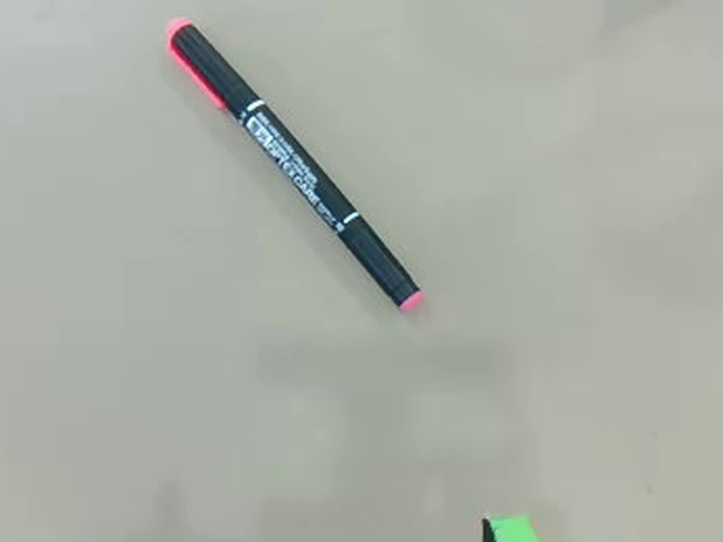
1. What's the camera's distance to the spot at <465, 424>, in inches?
9.6 inches
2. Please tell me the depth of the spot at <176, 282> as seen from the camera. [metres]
0.256 metres
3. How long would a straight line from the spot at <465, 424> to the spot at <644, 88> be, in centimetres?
14.0 centimetres
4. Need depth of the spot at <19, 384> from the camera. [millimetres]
250 millimetres
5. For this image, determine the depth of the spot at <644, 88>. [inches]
10.4 inches
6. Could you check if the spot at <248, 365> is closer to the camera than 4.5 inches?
no
